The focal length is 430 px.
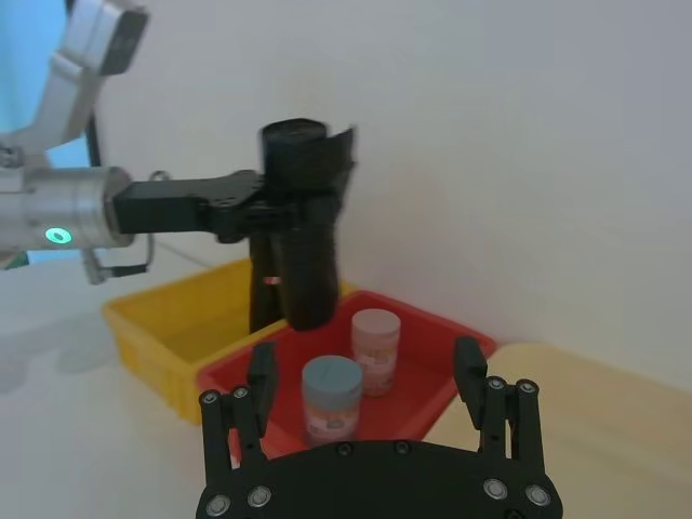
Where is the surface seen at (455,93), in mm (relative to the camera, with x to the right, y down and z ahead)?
(106, -164, 417)

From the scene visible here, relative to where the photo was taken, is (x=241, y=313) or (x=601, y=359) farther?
(x=241, y=313)

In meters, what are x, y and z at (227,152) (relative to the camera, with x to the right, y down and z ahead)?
(-0.183, -0.162, 0.646)

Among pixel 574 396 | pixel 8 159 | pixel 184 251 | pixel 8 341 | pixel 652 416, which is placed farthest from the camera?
pixel 184 251

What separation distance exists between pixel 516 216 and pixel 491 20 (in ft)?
0.594

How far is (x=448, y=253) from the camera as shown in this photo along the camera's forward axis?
18.39 inches

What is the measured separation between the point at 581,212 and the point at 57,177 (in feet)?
1.339

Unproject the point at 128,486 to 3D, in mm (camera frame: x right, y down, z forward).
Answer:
(-178, 183, 340)

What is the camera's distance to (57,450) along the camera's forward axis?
36.8 centimetres

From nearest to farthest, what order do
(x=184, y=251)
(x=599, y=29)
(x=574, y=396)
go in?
1. (x=599, y=29)
2. (x=574, y=396)
3. (x=184, y=251)

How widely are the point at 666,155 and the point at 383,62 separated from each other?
278mm

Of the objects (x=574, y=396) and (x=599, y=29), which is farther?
(x=574, y=396)

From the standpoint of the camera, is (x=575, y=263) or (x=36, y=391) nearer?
(x=575, y=263)

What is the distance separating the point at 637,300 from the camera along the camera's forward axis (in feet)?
1.206

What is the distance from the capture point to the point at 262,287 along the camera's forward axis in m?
0.499

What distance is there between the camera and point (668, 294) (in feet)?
1.155

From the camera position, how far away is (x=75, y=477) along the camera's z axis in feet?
1.133

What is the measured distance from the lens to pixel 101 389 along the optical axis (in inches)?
17.06

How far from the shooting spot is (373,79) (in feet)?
1.532

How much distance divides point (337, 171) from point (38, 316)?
507 mm

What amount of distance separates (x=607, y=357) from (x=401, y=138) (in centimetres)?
29.8

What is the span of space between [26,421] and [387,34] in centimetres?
52.0

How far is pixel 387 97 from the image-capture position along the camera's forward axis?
0.463 meters
